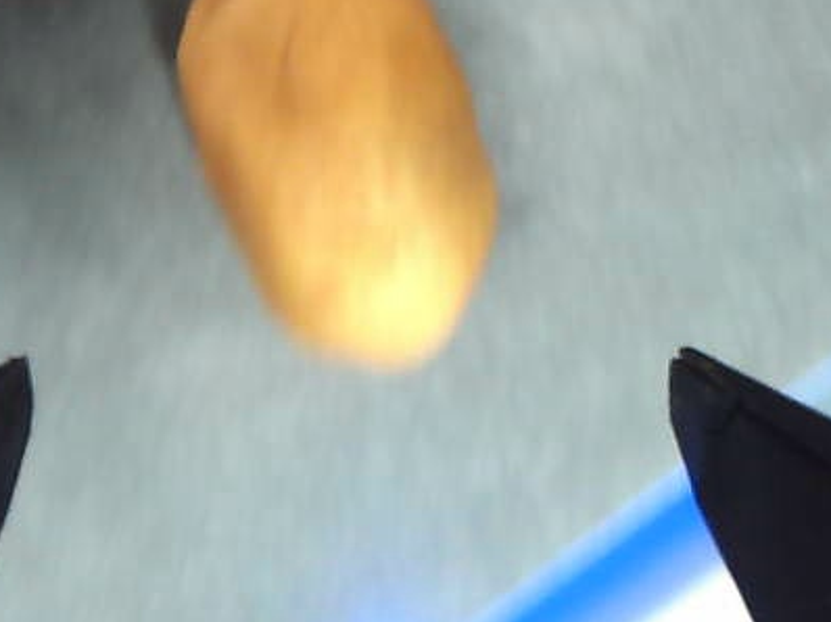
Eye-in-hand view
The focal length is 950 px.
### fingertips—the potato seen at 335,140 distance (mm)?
56 mm

